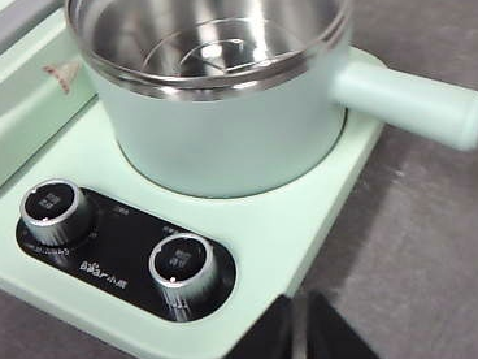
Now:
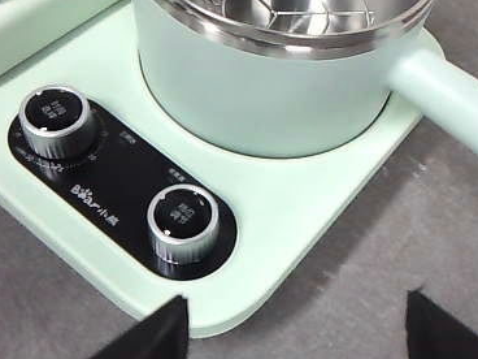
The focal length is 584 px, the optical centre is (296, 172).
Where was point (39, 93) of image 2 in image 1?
[34, 190]
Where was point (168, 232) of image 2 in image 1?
[172, 279]
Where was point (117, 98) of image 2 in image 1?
[105, 179]
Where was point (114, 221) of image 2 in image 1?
[124, 284]
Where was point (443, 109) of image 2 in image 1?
[391, 109]
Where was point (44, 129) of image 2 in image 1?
[45, 219]
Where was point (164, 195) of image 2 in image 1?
[160, 248]
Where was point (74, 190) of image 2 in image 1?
[83, 267]
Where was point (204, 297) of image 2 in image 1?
[220, 327]
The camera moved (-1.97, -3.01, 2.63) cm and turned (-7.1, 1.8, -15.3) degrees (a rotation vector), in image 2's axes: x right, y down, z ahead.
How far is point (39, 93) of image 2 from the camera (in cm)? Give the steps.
Match in image 1: (34, 190)
Lens distortion: small
Corrected for the turn = (34, 190) rotated by (7.1, -1.8, 15.3) degrees = (23, 44)
Parallax in y = 44 - 93 = -49 px
Pixels from centre = 44 - 172 = -128 px
Depth = (focal length * move down - pixels from centre * move ahead) / parallax = (584 * (-3.01) - (-128) * 2.63) / (-49) = (-1757.84 - (-336.64)) / (-49) = -1421.2 / (-49) = 29.0 cm
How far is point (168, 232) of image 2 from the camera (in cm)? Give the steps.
Match in image 1: (172, 279)
Lens distortion: small
Corrected for the turn = (172, 279) rotated by (7.1, -1.8, 15.3) degrees = (140, 168)
Parallax in y = 168 - 232 = -64 px
Pixels from centre = 168 - 172 = -4 px
Depth = (focal length * move down - pixels from centre * move ahead) / parallax = (584 * (-3.01) - (-4) * 2.63) / (-64) = (-1757.84 - (-10.52)) / (-64) = -1747.32 / (-64) = 27.3 cm
